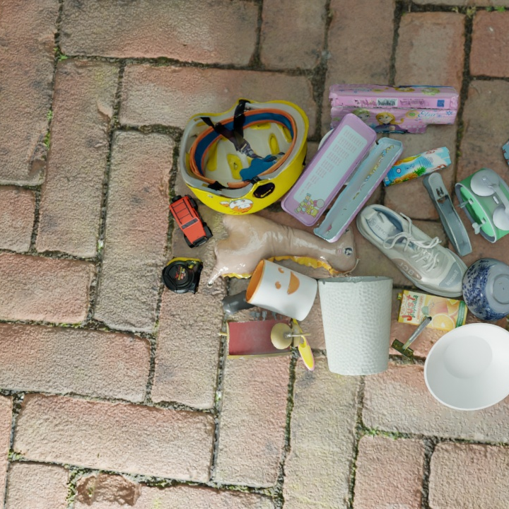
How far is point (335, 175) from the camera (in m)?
1.116
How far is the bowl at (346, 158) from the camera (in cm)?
120.2
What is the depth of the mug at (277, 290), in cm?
115.4
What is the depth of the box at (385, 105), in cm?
118.7
